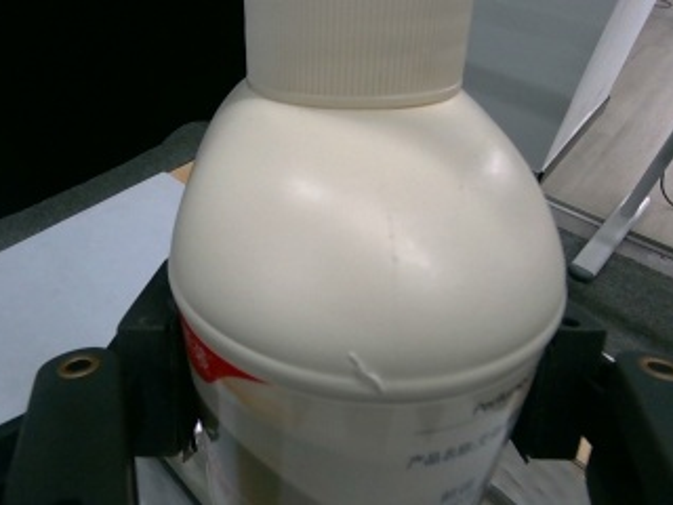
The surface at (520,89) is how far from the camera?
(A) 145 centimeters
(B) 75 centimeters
A
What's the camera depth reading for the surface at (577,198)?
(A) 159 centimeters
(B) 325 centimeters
A
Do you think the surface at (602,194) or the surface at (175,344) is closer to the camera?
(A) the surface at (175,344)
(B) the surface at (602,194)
A
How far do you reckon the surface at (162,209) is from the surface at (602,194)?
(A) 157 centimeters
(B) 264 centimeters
A
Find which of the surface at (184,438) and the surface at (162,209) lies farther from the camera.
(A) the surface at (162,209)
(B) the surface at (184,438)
A
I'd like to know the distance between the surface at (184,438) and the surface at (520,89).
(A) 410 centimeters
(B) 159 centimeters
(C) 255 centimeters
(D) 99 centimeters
B
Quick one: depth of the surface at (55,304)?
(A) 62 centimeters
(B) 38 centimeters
B
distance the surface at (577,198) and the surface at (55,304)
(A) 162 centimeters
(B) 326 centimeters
A
